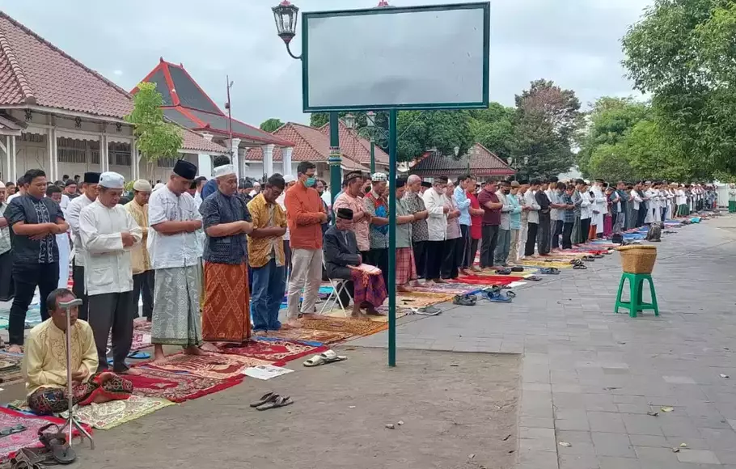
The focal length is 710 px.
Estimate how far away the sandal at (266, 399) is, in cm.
544.9
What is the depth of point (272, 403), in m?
5.410
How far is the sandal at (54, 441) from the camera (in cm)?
428.9
